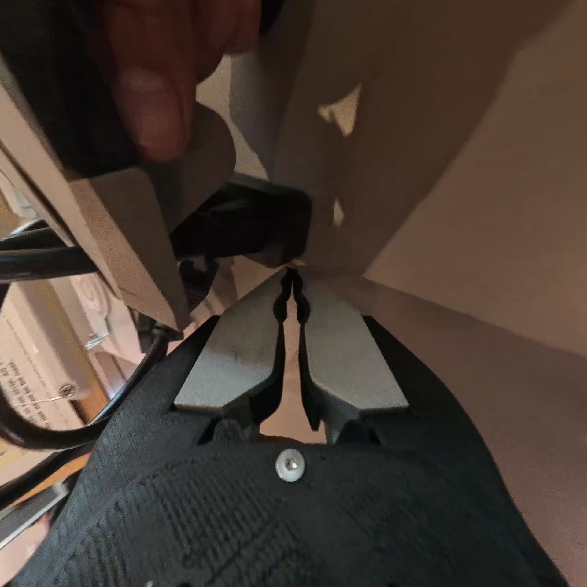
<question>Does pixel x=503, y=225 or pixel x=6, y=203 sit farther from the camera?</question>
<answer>Pixel x=6, y=203</answer>
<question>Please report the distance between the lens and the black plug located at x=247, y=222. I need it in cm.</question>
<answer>About 11.8 cm</answer>
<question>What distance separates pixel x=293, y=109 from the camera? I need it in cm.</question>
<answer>About 12.2 cm</answer>
